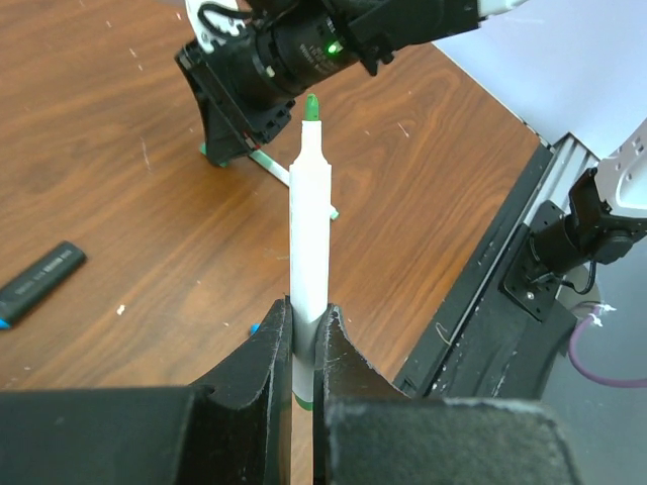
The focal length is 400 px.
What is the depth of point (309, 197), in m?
0.117
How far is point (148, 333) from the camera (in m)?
0.328
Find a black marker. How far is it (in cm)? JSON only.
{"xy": [36, 282], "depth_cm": 30.2}
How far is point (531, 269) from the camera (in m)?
0.507
